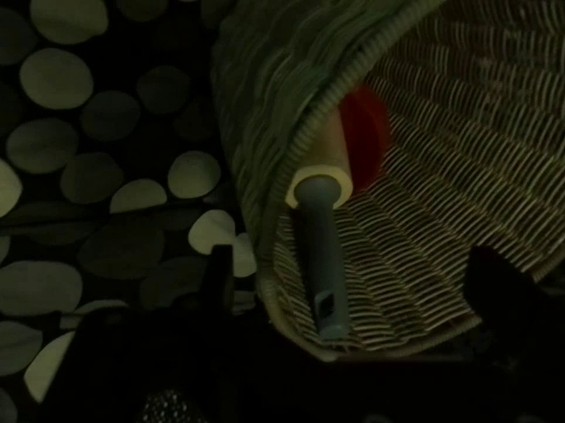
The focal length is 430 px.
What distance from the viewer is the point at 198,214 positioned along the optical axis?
1.517 feet

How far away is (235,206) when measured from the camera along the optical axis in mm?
479

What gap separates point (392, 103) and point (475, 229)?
0.180 m

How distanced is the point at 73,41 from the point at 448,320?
36.5 centimetres

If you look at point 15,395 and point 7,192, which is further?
point 15,395

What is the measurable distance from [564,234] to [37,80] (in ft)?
1.429

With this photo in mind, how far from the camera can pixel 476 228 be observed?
0.394 m

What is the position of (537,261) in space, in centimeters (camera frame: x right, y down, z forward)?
(20.2, 4.0, 35.2)

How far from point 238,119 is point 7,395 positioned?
0.398 m

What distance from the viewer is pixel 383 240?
41.8cm

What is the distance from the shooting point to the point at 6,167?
14.05 inches

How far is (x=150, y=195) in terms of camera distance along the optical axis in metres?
0.428

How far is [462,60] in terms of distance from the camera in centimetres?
42.5

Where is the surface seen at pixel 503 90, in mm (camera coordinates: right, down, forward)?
(198, -109, 396)

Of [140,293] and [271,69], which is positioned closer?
[271,69]

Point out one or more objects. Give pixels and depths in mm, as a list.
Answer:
- grey handle [325,264]: 319 mm
- pale roller [325,146]: 349 mm

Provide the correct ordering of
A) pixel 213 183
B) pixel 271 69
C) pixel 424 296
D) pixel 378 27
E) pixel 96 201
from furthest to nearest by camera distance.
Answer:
1. pixel 213 183
2. pixel 96 201
3. pixel 424 296
4. pixel 271 69
5. pixel 378 27

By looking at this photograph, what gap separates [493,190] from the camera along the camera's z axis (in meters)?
0.401
